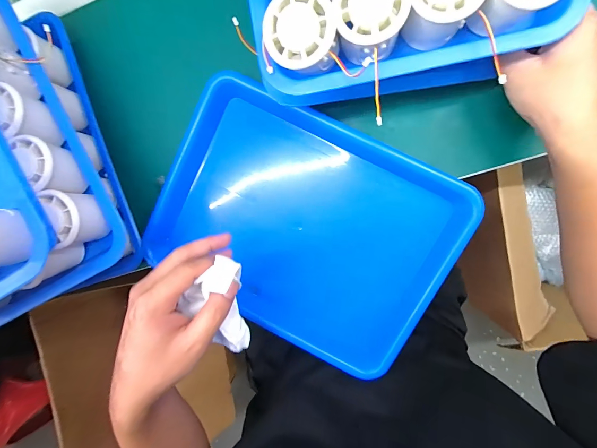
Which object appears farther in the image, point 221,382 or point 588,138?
point 221,382

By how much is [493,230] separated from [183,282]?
635mm

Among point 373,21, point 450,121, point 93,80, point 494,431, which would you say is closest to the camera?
point 373,21

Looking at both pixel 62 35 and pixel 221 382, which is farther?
pixel 221 382

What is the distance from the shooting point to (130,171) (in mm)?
404

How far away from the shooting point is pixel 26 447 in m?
1.353

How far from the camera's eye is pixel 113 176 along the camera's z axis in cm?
38.3

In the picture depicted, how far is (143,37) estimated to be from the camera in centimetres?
42.2

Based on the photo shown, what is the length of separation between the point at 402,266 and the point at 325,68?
235mm

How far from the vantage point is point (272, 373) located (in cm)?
43.9

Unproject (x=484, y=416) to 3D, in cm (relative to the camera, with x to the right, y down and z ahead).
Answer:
(16.9, 17.5, 27.5)

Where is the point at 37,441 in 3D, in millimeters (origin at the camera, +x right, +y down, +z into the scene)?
(-1192, 995, 1380)

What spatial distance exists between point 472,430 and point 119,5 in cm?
62.4

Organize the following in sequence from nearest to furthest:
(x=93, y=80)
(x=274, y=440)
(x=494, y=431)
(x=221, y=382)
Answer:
(x=494, y=431)
(x=274, y=440)
(x=93, y=80)
(x=221, y=382)

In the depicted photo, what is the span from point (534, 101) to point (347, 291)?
0.869 feet

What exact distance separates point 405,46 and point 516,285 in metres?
0.571

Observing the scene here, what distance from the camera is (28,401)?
0.892m

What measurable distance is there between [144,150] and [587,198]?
0.504m

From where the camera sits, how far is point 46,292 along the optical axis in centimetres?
33.0

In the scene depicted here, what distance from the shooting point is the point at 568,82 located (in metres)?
0.243

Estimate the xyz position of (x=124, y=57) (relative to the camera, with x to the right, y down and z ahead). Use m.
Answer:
(-0.236, -0.225, 0.409)

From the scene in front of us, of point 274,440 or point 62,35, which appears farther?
point 62,35

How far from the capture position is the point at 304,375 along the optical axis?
388mm
